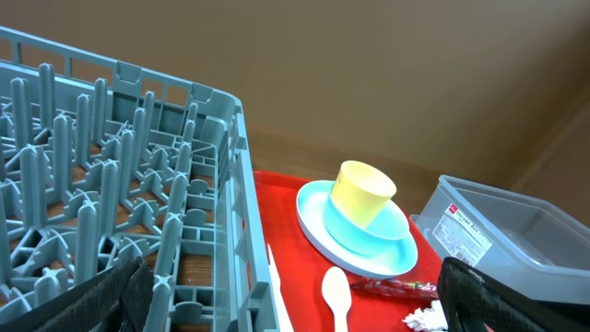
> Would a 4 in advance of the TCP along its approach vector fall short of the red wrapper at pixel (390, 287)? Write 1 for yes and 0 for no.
1
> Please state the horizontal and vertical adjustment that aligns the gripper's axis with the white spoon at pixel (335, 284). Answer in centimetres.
Right by 4.2 cm / down by 18.1 cm.
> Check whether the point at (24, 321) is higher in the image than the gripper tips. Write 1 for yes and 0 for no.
0.
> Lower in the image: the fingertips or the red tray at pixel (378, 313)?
The red tray at pixel (378, 313).
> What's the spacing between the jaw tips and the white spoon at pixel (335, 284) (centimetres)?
24.5 cm.
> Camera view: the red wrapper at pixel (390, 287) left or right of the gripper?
Right.
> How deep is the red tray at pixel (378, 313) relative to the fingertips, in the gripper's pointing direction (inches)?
5.9 in.
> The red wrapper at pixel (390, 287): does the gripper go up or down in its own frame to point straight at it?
Down.
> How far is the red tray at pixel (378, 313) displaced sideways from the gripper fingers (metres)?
Right by 0.090 m.
